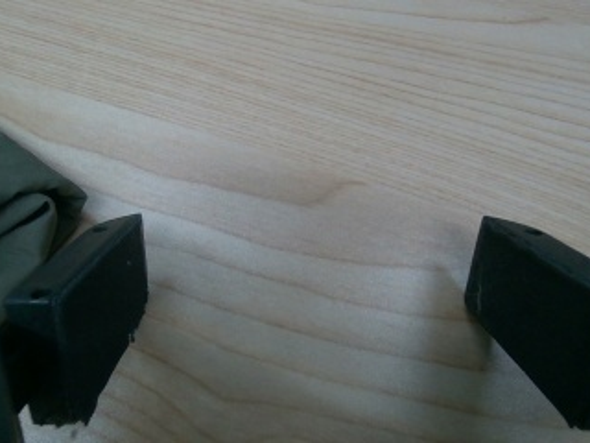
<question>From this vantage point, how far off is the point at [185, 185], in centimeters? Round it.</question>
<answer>12 centimeters</answer>
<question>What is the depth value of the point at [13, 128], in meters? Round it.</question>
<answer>0.12 meters</answer>
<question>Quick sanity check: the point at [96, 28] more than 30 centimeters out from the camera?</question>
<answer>No</answer>
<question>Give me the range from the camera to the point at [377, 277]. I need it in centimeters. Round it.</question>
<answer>11 centimeters</answer>
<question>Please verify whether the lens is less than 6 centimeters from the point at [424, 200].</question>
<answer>No</answer>
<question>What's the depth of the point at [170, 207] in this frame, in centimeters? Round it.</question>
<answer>11 centimeters</answer>
